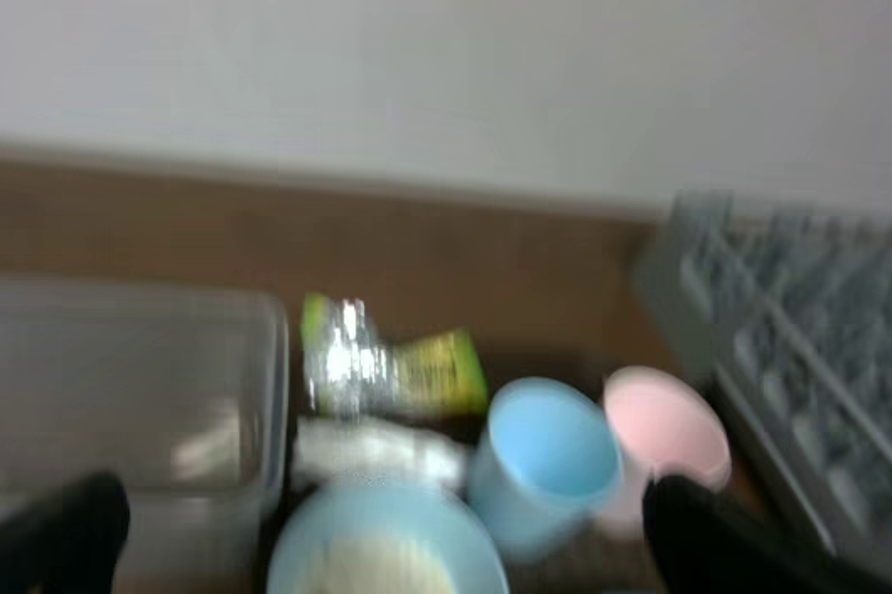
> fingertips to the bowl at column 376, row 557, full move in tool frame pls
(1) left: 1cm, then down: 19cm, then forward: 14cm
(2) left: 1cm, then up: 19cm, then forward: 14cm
(1) left: 1cm, then down: 19cm, then forward: 14cm
